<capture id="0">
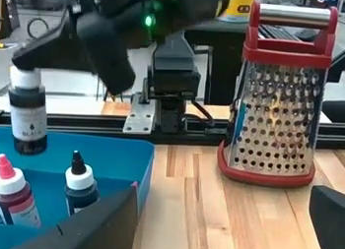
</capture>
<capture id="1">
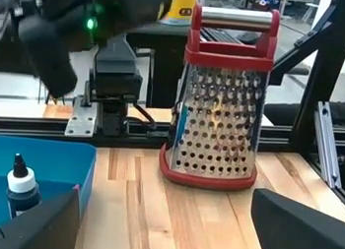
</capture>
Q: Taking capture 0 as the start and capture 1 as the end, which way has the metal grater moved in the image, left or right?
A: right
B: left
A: B
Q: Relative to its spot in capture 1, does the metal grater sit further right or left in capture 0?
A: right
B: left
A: A
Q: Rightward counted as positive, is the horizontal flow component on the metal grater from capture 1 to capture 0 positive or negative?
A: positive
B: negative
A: A
